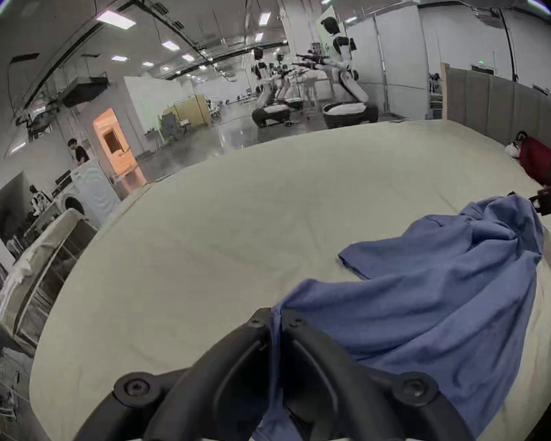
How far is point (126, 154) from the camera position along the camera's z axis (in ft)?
17.238

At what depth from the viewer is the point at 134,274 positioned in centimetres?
35.1

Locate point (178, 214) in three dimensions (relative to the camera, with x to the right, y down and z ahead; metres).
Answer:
(-0.281, -0.019, 0.515)

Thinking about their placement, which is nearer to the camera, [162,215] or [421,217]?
[421,217]

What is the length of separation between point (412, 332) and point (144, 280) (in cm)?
45.0

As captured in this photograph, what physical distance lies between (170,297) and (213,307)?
0.320 ft

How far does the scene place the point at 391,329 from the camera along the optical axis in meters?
0.136

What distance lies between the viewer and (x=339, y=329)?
0.148 m

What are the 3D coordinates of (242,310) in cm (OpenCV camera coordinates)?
(-4.5, 12.2, 24.2)

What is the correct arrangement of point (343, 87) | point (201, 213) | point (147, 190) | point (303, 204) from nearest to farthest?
point (303, 204) < point (201, 213) < point (147, 190) < point (343, 87)

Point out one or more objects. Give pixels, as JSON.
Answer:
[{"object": "shirt", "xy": [441, 302]}]

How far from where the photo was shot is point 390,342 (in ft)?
0.419

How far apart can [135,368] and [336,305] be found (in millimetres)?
308

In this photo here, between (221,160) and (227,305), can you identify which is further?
(221,160)

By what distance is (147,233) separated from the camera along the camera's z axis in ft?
1.575

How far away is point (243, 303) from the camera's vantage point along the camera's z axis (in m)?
0.251

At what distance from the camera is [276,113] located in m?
3.162

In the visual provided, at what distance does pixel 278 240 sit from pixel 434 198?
345mm
